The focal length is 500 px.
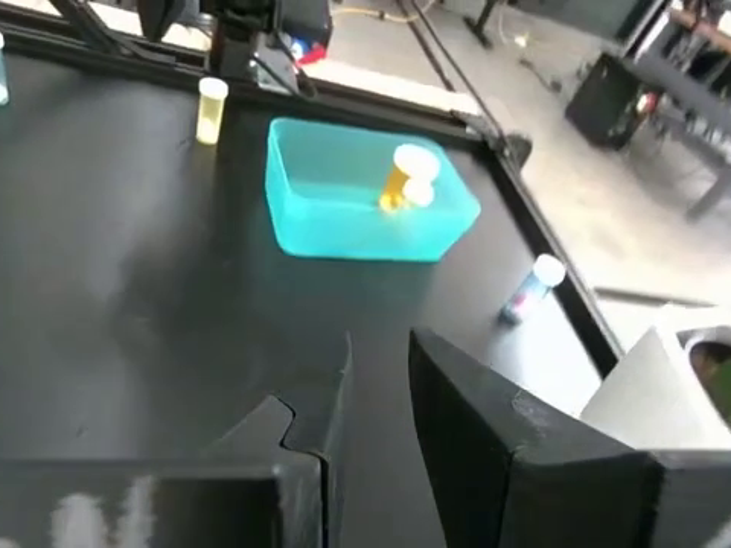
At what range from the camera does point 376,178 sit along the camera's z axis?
1.741 ft

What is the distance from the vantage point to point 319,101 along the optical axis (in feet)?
2.056

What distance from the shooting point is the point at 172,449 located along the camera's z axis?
28.6 centimetres

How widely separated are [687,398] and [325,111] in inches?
20.05

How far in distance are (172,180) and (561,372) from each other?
391 mm

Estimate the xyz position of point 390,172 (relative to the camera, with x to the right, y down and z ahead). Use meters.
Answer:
(0.024, -0.099, 0.490)

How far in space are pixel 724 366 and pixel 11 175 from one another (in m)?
0.521

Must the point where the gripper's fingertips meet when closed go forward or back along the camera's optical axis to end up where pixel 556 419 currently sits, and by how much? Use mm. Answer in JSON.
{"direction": "back", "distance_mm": 41}

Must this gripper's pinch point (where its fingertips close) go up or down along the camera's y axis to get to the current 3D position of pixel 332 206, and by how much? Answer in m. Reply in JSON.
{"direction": "up", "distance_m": 0.072}

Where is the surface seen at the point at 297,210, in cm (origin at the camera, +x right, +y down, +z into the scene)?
(-5.4, -5.0, 39.5)

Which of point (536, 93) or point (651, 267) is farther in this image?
point (536, 93)

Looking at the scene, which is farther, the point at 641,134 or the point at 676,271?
the point at 641,134

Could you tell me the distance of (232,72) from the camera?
586mm

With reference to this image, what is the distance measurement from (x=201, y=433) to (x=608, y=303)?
2035mm

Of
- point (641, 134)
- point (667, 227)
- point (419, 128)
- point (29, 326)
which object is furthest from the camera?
point (641, 134)

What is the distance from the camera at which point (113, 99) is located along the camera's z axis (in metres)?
0.513

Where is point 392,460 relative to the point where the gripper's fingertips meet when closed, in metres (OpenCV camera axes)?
(0.012, 0.105, 0.220)

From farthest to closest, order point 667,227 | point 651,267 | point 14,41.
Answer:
point 667,227
point 651,267
point 14,41

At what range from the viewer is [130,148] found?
18.38 inches

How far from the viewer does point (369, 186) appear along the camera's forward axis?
533mm

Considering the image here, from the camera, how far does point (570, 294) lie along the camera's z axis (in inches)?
20.55

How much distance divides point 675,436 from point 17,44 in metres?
0.679

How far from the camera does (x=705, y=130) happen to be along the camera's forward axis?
329.5 centimetres

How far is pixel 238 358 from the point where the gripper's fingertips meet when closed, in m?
0.257

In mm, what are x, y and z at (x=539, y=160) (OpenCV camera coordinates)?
(967, -632, 2812)

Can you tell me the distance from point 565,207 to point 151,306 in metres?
2.453

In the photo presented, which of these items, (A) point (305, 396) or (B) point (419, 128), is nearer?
(A) point (305, 396)
